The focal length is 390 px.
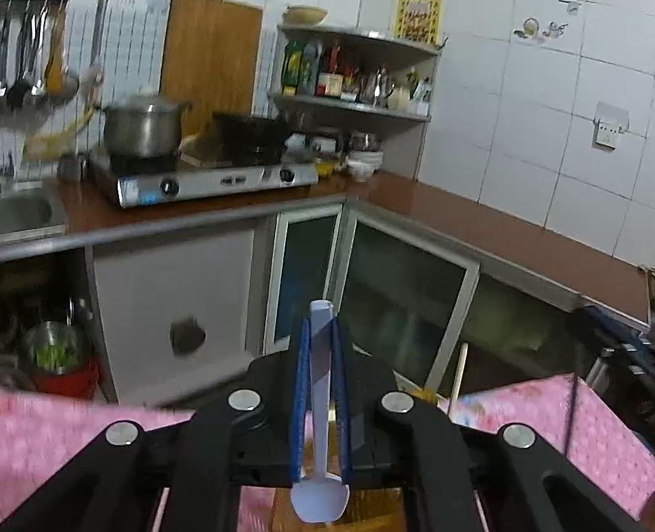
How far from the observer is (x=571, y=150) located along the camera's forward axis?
1.306 metres

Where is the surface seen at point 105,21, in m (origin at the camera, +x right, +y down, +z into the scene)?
(-0.770, -0.823, 1.002)

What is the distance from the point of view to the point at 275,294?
4.509ft

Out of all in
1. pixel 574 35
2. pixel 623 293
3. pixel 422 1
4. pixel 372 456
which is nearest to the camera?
pixel 372 456

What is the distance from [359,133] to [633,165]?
1.265 metres

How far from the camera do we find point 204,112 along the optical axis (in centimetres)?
144.0

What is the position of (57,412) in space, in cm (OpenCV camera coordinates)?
(-31.7, 18.3, 36.4)

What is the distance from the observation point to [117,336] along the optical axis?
1.007 meters

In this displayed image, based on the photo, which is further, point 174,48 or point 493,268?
point 174,48

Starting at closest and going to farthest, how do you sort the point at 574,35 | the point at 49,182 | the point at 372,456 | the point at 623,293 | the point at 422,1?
the point at 372,456 < the point at 623,293 < the point at 49,182 < the point at 574,35 < the point at 422,1

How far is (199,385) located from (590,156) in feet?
5.595

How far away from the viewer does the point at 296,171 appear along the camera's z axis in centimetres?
129.6

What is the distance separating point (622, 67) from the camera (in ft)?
3.441

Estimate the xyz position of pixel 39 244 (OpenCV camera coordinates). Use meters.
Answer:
(-0.635, -0.032, 0.699)

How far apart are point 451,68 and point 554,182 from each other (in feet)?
2.274

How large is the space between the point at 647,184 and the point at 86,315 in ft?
6.388

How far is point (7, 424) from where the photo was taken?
12.46 inches

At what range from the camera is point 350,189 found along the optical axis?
1.498 metres

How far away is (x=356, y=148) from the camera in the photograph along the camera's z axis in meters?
1.825

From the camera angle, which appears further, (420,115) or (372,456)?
(420,115)

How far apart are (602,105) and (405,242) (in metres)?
0.977

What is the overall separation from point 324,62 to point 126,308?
1.273m

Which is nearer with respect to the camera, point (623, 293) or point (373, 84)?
point (623, 293)
